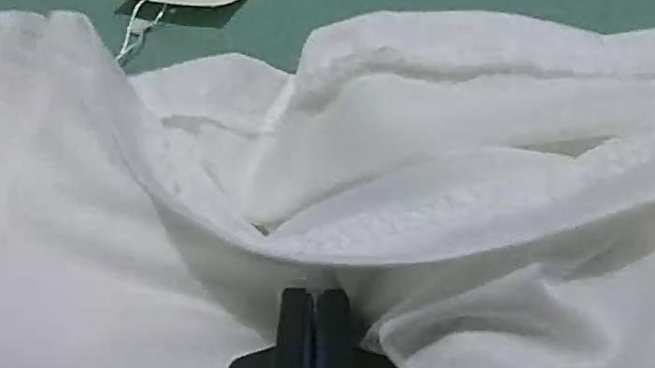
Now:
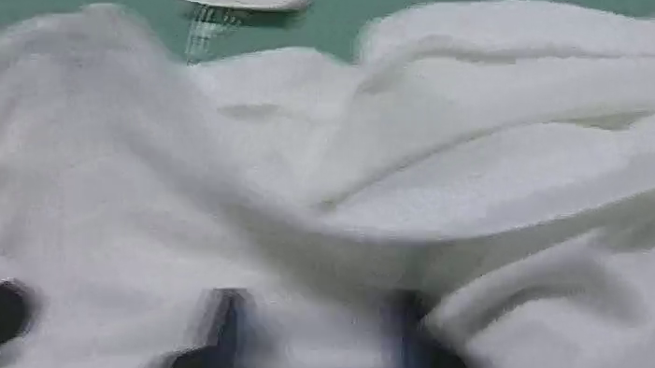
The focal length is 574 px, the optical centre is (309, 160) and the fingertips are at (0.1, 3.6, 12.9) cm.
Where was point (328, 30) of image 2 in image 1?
[268, 35]
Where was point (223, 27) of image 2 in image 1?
[156, 23]
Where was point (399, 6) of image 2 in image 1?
[347, 14]
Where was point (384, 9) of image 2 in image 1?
[331, 17]
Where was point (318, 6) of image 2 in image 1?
[254, 5]
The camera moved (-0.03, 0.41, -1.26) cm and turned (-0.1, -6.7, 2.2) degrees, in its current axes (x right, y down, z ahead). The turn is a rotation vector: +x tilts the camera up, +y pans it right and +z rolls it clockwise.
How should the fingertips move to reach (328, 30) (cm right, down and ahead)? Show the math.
In image 1: (268, 35)
Lens distortion: small
Without the rotation = (268, 35) rotated by (0.1, 6.7, -2.2) degrees = (330, 35)
Disparity in y = 35 − 30 = 5 px, too small to triangulate
Depth by eye ≈ 23.1 cm
Right of the camera ≈ 0.8 cm
Down from the camera ≈ -5.4 cm
Offset = (right, down, depth) − fingertips = (0.8, -5.4, 23.1) − (0.1, 3.6, 12.9) = (0.7, -9.0, 10.2) cm
Would the fingertips close on that exact spot? no
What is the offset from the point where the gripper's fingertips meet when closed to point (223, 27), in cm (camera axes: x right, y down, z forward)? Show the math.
In image 1: (156, 23)
Lens distortion: small
Without the rotation = (156, 23) rotated by (0.1, 6.7, -2.2) degrees = (221, 30)
Disparity in y = 30 − 27 = 3 px, too small to triangulate
Depth by eye ≈ 25.3 cm
Right of the camera ≈ -3.9 cm
Down from the camera ≈ -6.0 cm
Offset = (right, down, depth) − fingertips = (-3.9, -6.0, 25.3) − (0.1, 3.6, 12.9) = (-4.0, -9.6, 12.4) cm
Would the fingertips close on that exact spot? no
